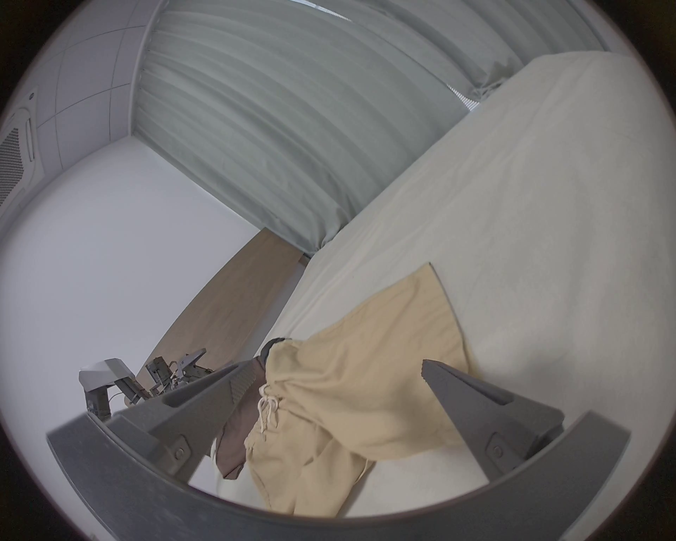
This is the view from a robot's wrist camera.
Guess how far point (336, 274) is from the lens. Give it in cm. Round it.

In this image, the depth of point (336, 274) is roughly 64 cm.

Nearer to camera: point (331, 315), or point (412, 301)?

Between point (331, 315) and point (412, 301), the one that comes first in depth is point (412, 301).

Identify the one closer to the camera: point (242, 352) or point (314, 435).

Checking point (242, 352) against point (314, 435), the one with less depth is point (314, 435).

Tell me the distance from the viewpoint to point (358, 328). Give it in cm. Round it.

Relative to the camera, point (358, 328) sits at a depth of 30 cm.

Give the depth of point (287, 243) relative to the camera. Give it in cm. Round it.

From the viewpoint of this photo, point (287, 243) is 144 cm away.

